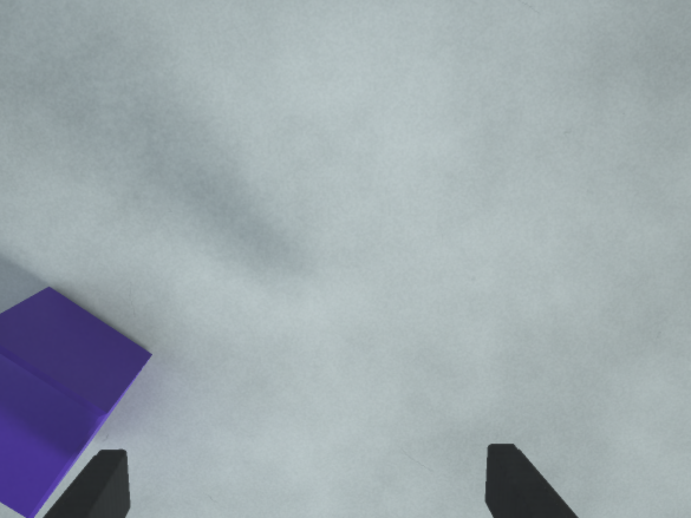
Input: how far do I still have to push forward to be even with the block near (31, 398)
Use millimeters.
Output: roughly 6 millimeters
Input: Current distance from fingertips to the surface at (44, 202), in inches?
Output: roughly 3.9 inches
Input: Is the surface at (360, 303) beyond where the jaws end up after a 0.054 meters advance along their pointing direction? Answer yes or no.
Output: no
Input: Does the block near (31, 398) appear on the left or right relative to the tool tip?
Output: left
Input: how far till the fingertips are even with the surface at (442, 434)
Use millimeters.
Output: roughly 38 millimeters
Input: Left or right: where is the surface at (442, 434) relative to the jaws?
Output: right
